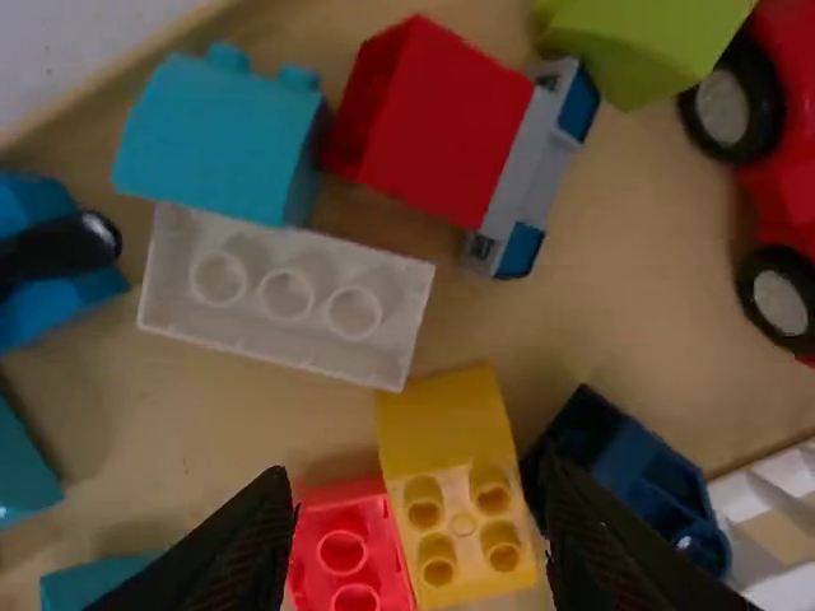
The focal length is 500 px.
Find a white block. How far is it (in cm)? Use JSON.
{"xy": [296, 298], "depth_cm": 11.7}
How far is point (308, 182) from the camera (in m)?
0.112
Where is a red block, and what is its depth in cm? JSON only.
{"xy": [431, 111], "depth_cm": 9.7}
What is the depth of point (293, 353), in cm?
12.0
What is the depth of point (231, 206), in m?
0.095
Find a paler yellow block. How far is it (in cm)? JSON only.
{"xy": [448, 458], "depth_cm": 11.9}
